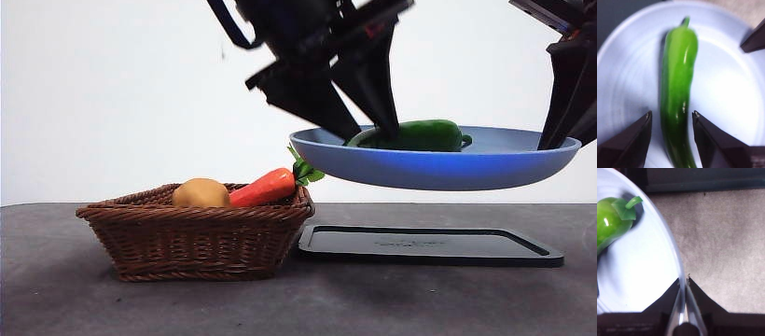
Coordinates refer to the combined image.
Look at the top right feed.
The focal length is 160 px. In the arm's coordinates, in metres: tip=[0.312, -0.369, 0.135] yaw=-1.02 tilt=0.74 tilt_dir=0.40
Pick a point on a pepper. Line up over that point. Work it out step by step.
Pepper: pixel (679, 88)
Spot straight below the gripper: (671, 118)
Offset right in the picture ≈ 0.006 m
Offset up in the picture ≈ 0.025 m
Picture right, in the arm's axes = (cos(yaw), sin(yaw)) = (cos(-1.02), sin(-1.02)) = (0.523, -0.852)
Picture up, in the arm's axes = (-sin(yaw), cos(yaw)) = (0.852, 0.523)
Move = offset right · picture right + offset up · picture up = 0.006 · (0.523, -0.852) + 0.025 · (0.852, 0.523) = (0.024, 0.008) m
New position = tip + move = (0.312, -0.369) + (0.024, 0.008) = (0.336, -0.361) m
Length of the move = √(0.024² + 0.008²) = 0.025 m
Lined up before moving (within 0.02 m)? 0.025 ≥ 0.02, so no
